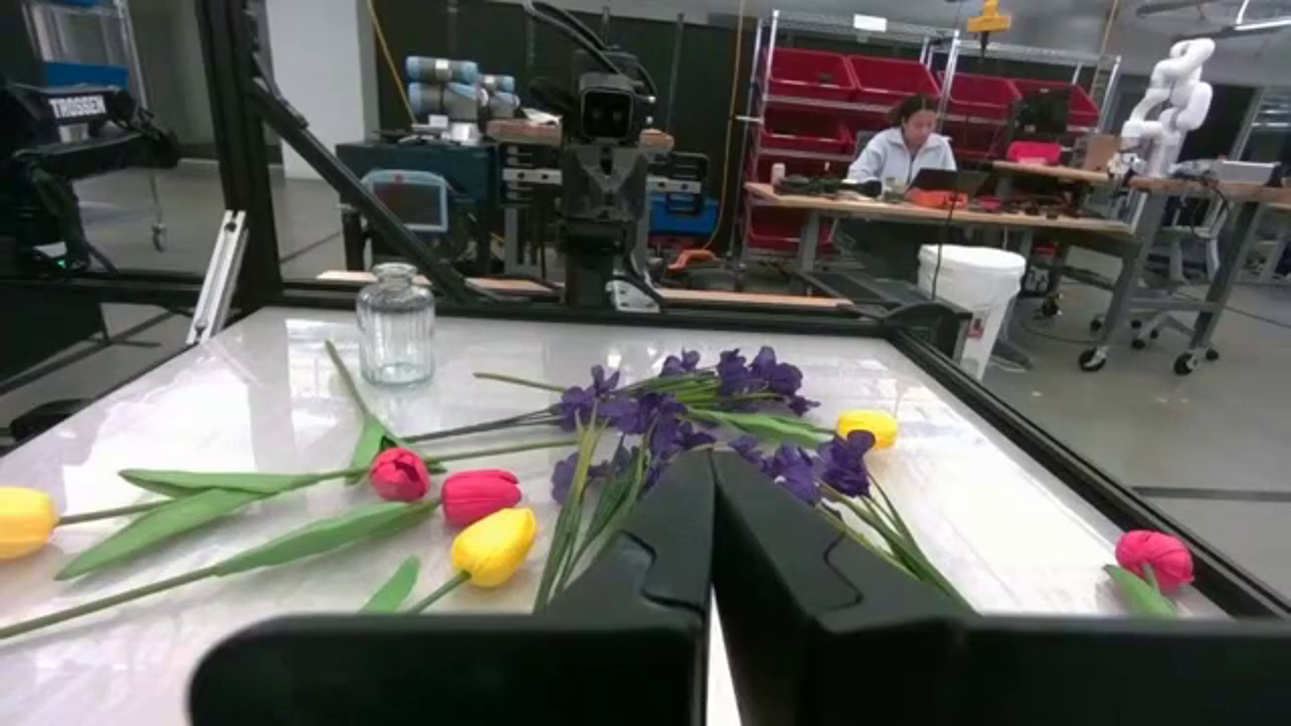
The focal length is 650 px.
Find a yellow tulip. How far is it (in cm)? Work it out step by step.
Pixel: (491, 545)
Edge pixels: (466, 574), (529, 511)
Size in pixels = sqrt((529 - 466)^2 + (574 - 511)^2) = 89 px
Actual size ≈ 4.5 cm
Distance = focal length * actual size / size in pixels = 650 * 4.5 / 89 = 32.9 cm
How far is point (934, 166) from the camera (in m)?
3.375
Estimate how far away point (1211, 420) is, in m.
2.896
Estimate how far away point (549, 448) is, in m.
0.463
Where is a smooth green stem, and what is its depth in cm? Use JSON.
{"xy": [446, 587], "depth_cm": 31.7}
